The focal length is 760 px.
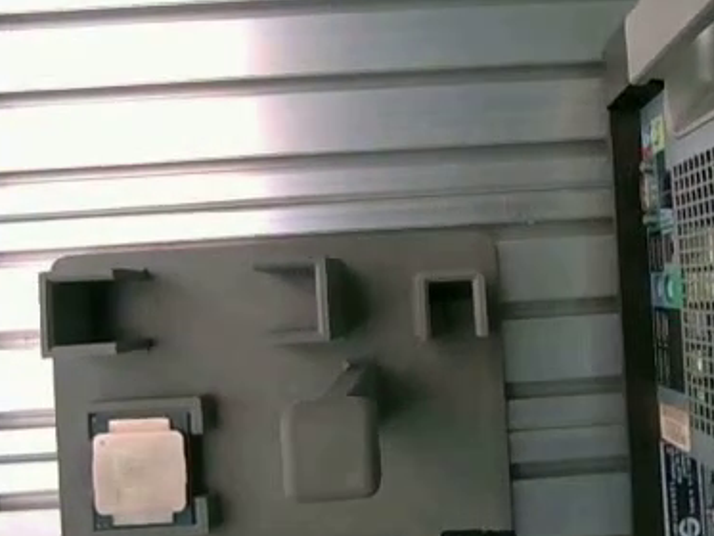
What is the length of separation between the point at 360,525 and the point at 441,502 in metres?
0.041

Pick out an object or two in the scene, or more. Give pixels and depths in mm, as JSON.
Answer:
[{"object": "cpu", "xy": [140, 468], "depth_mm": 364}]

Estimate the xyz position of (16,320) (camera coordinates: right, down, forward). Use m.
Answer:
(-0.168, 0.026, 0.394)

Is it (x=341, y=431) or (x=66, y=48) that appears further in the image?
(x=66, y=48)

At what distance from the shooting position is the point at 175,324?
381 mm

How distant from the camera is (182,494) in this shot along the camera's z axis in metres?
0.362

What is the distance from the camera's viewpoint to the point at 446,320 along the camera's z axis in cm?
36.0

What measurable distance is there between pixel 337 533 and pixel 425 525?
4.3 cm

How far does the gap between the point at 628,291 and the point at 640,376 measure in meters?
0.040

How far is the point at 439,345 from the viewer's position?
1.215ft

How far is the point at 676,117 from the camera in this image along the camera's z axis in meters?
0.305

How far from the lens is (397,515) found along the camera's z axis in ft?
1.211

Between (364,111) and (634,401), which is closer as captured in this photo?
(634,401)

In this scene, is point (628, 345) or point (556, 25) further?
point (556, 25)

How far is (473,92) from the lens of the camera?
0.378 meters

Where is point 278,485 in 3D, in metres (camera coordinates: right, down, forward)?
(-0.037, 0.105, 0.374)

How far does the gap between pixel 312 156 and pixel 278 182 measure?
0.071 ft

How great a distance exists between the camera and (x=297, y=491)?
0.234m
